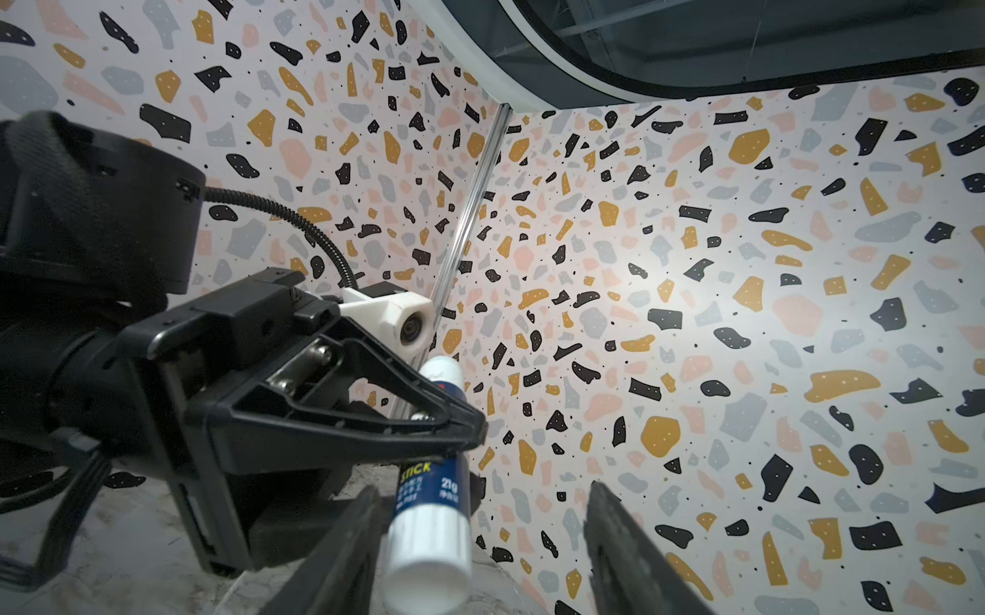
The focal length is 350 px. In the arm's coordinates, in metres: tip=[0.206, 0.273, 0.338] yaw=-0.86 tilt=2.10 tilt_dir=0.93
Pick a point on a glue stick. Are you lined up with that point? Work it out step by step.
Glue stick: at (429, 567)
Where the gripper would land, going straight down: (462, 558)
Offset right in the picture ~ -0.008 m
Offset up in the picture ~ -0.003 m
Picture right, in the arm's axes = (cos(yaw), sin(yaw)) = (cos(-0.86), sin(-0.86)) = (0.652, -0.758)
Picture up, in the arm's axes = (-sin(yaw), cos(yaw)) = (0.758, 0.652)
Move = offset right * picture right + offset up * picture up = -0.008 * (0.652, -0.758) + (-0.003) * (0.758, 0.652) = (-0.007, 0.004) m
Goal = tip + move = (0.206, 0.273) + (-0.007, 0.004) = (0.199, 0.277) m
Length of the move = sqrt((-0.007)**2 + 0.004**2) = 0.008 m
Lined up (within 0.02 m)? 0.008 < 0.02, so yes
